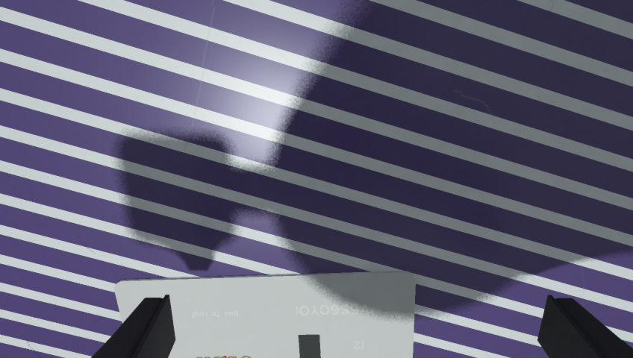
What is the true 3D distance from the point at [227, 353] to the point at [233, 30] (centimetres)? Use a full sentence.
The straight-line distance between the point at [227, 353] and the point at [233, 30] is 9.3 cm.
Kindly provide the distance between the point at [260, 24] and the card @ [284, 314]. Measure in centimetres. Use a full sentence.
The direct distance between the point at [260, 24] and the card @ [284, 314] works out to 8.0 cm.
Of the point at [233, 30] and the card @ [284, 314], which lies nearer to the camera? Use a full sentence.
From the camera's viewpoint, the closer of the point at [233, 30] and the card @ [284, 314] is the point at [233, 30].
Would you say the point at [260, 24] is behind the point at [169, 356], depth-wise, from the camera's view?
no
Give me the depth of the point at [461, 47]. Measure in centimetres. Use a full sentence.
Along the camera's viewing axis, the point at [461, 47] is 10.1 cm out.
